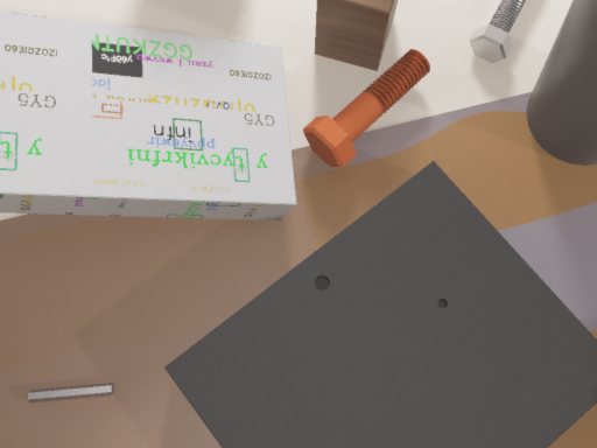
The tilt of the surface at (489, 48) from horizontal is 89°.
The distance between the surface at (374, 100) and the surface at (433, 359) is 12.8 centimeters.
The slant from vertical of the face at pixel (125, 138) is 69°.
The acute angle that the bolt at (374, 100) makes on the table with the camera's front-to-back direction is 46°.
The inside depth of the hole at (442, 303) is 0.5 centimeters.
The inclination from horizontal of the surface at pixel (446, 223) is 0°.
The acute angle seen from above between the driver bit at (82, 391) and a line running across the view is 5°.
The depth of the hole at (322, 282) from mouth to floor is 0.5 centimeters.
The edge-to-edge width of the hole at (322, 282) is 0.7 centimeters.
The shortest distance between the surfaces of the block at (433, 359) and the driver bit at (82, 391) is 2.7 centimeters.
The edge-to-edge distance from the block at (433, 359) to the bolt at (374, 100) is 2.7 centimeters.
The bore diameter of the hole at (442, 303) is 0.4 centimeters.
